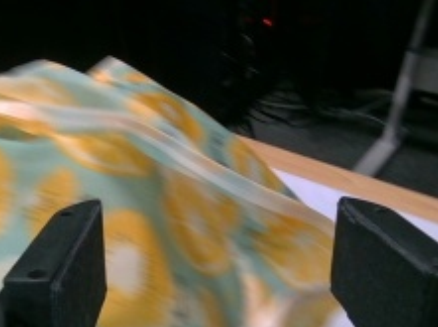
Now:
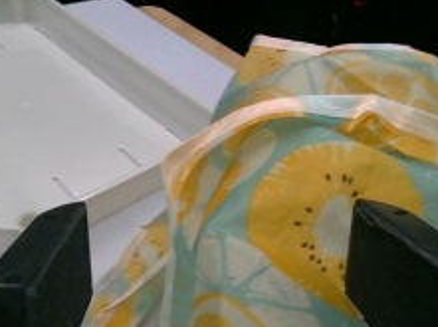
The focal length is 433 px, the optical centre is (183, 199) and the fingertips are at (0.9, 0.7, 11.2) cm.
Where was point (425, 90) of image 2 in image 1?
[51, 89]
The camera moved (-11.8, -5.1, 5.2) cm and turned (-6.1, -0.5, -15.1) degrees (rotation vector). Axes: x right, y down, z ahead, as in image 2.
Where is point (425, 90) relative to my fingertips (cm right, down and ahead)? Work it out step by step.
In image 1: (51, 89)
Lens distortion: small
Without the rotation = (51, 89) rotated by (6.1, 0.5, 15.1) degrees = (91, 7)
Parallax in x = 91 − 425 = -334 px
Pixels from centre = 91 − 183 = -92 px
Depth = (focal length × move right − pixels from centre × move ahead) / parallax = (433 × (-11.8) − (-92) × 5.2) / (-334) = (-5109.4 − (-478.4)) / (-334) = -4631 / (-334) = 13.9 cm
Right of the camera = (x − centre x) × depth / focal length = (425 − 183) × 13.9 / 433 = 7.8 cm
Down from the camera = (y − centre y) × depth / focal length = (90 − 199) × 13.9 / 433 = -3.5 cm
From the fingertips = (right, down, depth) − fingertips = (7.8, -3.5, 13.9) − (0.9, 0.7, 11.2) = (6.9, -4.2, 2.7) cm
Between the fingers? no
